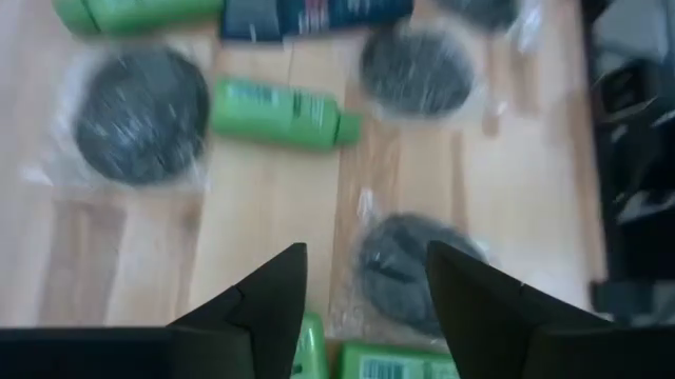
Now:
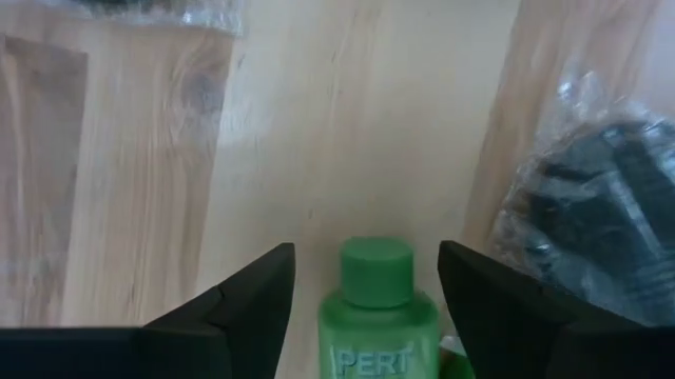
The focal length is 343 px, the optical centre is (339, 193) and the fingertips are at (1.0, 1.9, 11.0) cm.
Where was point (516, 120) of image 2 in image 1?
[348, 220]
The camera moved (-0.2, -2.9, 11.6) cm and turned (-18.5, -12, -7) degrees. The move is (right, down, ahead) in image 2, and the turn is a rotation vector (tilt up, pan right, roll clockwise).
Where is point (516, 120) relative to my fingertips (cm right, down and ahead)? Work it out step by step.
In image 1: (348, 220)
Lens distortion: small
With the camera's turn undone = (348, 220) rotated by (18.5, 12, 7) degrees = (427, 112)
Parallax in x = 427 - 516 = -89 px
Pixels from centre = 427 - 339 = 88 px
Depth = (focal length * move right - pixels from centre * move ahead) / parallax = (343 * (-0.2) - 88 * 11.6) / (-89) = (-68.6 - 1020.8) / (-89) = -1089.4 / (-89) = 12.2 cm
Right of the camera = (x - centre x) * depth / focal length = (516 - 339) * 12.2 / 343 = 6.3 cm
Down from the camera = (y - centre y) * depth / focal length = (120 - 193) * 12.2 / 343 = -2.6 cm
From the fingertips = (right, down, depth) - fingertips = (6.3, -2.6, 12.2) - (1.0, 1.9, 11.0) = (5.3, -4.5, 1.2) cm
If I closed now, would that point be between the fingertips? no
